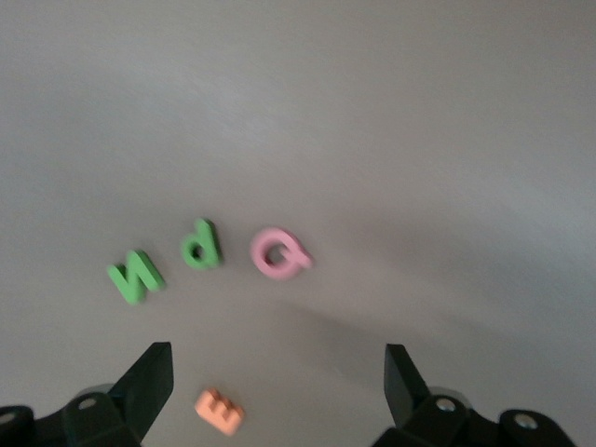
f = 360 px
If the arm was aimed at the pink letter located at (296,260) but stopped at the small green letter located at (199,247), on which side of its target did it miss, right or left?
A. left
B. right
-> A. left
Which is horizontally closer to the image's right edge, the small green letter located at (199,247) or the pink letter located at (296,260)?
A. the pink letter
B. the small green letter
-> A. the pink letter
